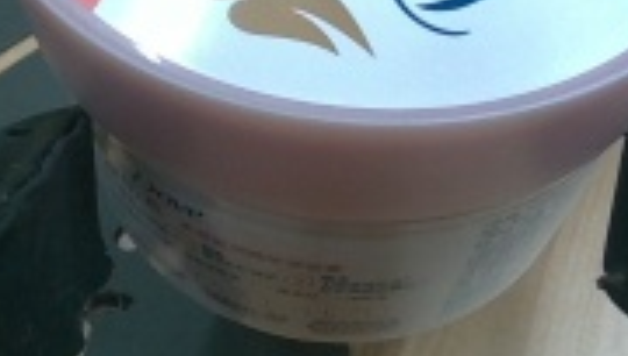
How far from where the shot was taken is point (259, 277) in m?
0.095

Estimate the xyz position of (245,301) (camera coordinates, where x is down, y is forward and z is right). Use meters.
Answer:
(0.017, 0.103, -0.009)

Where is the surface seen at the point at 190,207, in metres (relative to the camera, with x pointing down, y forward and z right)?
(0.003, 0.086, -0.014)

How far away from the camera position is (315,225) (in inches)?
3.17

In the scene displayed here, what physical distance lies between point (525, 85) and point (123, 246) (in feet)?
0.516

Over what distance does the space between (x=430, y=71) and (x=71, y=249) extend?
4.6 cm

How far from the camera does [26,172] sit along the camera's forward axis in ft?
0.255

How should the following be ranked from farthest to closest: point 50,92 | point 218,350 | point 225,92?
1. point 50,92
2. point 218,350
3. point 225,92

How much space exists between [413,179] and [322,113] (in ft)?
0.040

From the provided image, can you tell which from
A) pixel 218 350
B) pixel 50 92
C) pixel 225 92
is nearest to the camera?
pixel 225 92

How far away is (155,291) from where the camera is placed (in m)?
0.199

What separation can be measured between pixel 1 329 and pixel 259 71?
0.112ft

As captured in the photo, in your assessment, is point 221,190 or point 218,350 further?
point 218,350

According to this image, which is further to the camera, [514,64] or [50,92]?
[50,92]

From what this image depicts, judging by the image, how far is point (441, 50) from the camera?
2.69 inches

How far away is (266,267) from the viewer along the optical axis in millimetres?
92

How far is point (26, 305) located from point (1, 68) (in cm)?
18.6

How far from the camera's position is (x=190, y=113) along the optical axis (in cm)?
6.9

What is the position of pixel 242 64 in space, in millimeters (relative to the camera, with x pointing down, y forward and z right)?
(-10, 67, -6)

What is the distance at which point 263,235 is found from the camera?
8.5cm

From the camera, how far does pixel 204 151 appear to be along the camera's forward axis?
0.240 ft

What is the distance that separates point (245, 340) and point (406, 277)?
10.7 cm

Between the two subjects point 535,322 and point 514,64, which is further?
point 535,322
